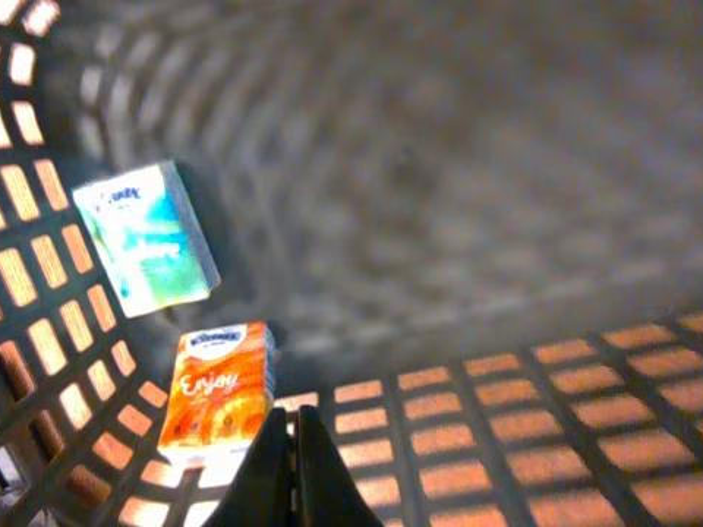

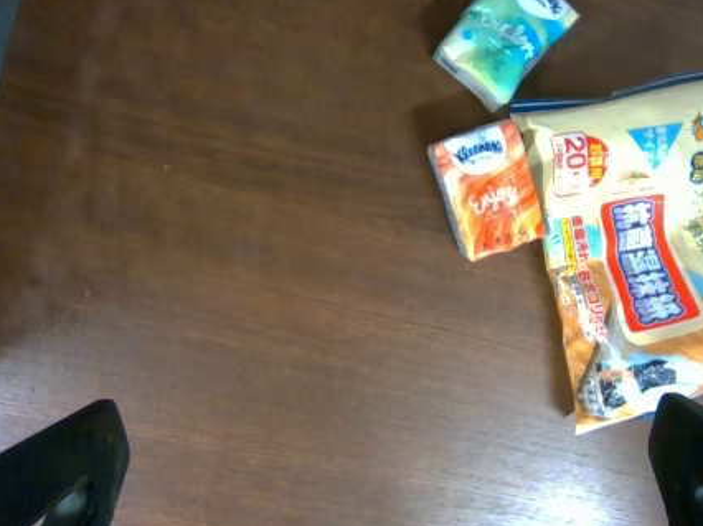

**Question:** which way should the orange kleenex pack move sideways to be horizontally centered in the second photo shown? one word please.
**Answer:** left

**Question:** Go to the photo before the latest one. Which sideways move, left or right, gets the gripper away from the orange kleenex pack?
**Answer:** right

